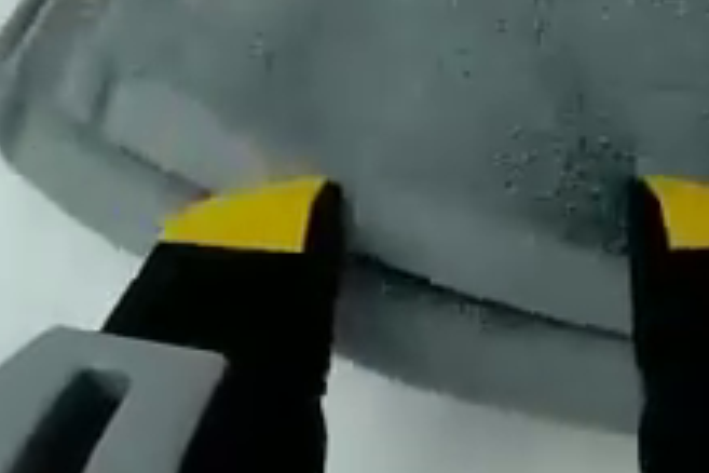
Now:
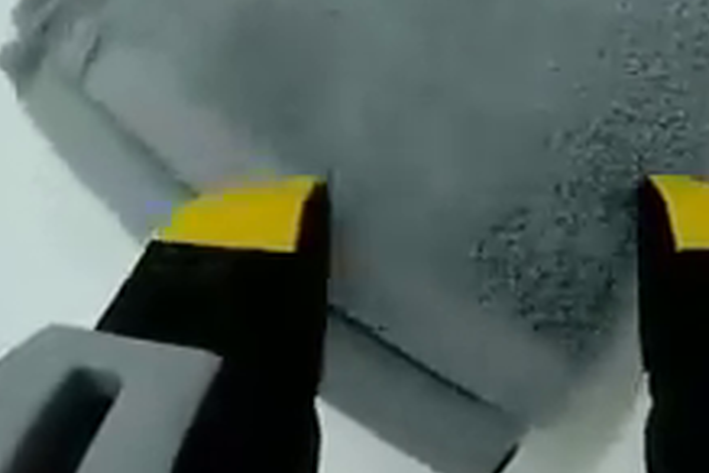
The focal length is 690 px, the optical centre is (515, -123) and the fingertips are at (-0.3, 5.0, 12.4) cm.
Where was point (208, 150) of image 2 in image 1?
[210, 148]
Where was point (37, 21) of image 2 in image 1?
[11, 63]
